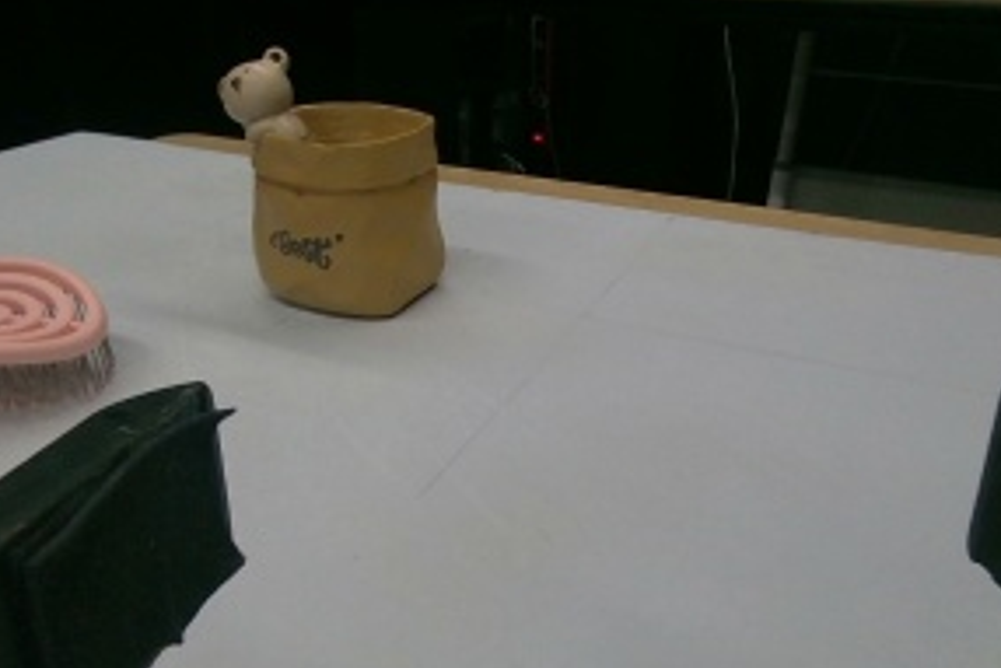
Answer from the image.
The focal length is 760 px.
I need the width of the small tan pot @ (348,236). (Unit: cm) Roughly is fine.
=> Best guess: 8 centimetres.
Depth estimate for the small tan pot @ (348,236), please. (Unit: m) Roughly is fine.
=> 0.31 metres, roughly.
